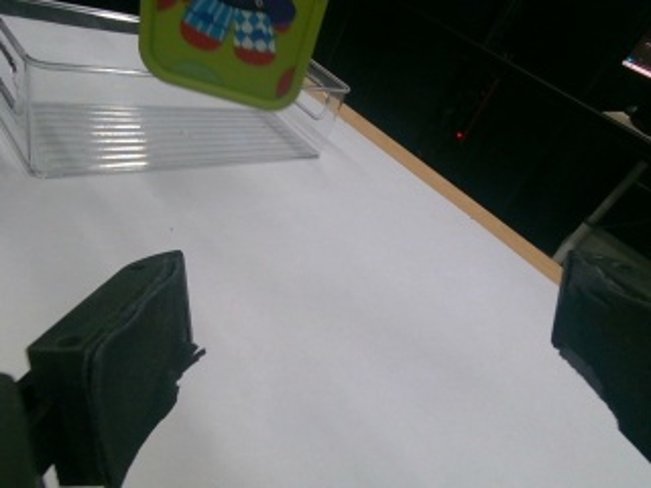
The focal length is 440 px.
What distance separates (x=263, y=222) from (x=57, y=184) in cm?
13.2

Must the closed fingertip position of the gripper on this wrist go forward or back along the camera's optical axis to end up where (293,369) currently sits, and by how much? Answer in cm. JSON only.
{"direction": "forward", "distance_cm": 12.1}

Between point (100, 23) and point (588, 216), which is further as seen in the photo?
point (588, 216)

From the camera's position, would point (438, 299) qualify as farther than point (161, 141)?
No

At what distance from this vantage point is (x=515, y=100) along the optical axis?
5.748 ft

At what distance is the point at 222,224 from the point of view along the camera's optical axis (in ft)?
0.997

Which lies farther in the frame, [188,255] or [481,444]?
[188,255]

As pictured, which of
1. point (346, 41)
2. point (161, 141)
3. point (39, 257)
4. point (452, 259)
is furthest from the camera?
point (346, 41)

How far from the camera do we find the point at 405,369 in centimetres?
26.3

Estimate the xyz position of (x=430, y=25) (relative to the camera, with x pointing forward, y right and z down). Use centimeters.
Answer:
(116.6, 27.9, -58.2)

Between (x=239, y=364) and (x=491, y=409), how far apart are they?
0.154 metres

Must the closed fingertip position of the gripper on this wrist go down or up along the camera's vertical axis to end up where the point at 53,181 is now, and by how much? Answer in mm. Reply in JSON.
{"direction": "up", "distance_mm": 45}

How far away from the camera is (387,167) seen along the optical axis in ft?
1.604

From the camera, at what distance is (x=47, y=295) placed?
21.3cm

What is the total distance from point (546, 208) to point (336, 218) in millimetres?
1515

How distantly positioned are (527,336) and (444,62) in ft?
4.306

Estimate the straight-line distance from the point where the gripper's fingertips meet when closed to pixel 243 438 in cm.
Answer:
12.4

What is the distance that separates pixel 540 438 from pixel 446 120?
5.845 feet

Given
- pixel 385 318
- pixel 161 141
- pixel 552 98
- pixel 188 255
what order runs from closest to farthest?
pixel 188 255
pixel 385 318
pixel 161 141
pixel 552 98

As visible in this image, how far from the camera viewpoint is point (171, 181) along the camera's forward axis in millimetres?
319

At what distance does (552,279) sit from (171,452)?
41.5 centimetres

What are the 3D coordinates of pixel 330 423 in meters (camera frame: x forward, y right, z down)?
(0.217, 0.003, 0.088)

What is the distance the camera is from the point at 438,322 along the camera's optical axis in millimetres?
311

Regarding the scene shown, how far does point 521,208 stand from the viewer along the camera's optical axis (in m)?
1.704

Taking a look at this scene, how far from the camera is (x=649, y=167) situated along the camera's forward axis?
4.473 ft

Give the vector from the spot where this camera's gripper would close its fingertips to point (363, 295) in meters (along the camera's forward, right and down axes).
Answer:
(0.190, 0.015, 0.029)

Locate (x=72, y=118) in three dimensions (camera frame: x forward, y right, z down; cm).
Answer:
(33.1, -18.9, -9.3)
